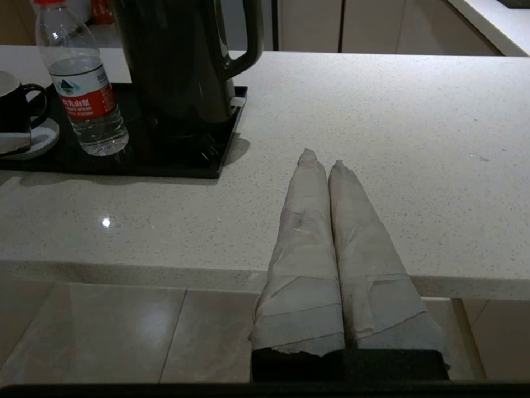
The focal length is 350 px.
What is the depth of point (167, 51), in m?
0.424
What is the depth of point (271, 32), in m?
1.733
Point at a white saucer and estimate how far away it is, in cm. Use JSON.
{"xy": [45, 133], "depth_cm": 47.3}
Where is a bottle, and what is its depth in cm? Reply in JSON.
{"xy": [67, 46], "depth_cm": 39.9}
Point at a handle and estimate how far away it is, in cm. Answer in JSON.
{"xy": [237, 65], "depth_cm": 47.7}
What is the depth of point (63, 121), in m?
0.512
